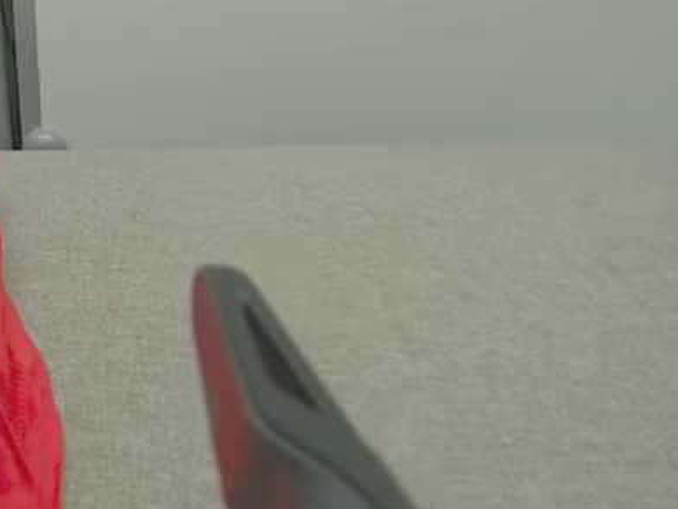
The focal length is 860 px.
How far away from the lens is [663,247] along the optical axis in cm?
39.0

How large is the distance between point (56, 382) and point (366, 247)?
145 mm

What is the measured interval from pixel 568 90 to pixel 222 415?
70.1 cm

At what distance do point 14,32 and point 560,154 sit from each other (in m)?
0.424

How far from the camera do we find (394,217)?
38.3 cm

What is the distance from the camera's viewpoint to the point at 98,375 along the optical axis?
0.263 meters

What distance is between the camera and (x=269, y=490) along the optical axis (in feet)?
0.279

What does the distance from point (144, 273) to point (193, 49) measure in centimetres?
39.8

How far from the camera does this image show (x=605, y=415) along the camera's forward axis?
29.2cm

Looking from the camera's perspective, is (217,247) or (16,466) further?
(217,247)

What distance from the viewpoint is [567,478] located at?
0.265 metres

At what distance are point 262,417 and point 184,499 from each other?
154 millimetres

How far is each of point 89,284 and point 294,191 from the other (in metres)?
0.120

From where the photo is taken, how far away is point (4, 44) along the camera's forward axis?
647 millimetres

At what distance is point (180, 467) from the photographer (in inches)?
9.37

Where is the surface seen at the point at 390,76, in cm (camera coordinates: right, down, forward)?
(3.7, -14.0, 72.0)

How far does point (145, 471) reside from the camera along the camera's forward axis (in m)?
0.234

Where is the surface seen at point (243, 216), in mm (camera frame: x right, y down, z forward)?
(-39, -16, 370)

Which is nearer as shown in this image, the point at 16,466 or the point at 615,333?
the point at 16,466

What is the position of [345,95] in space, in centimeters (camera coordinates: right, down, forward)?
(0.3, -12.7, 72.1)
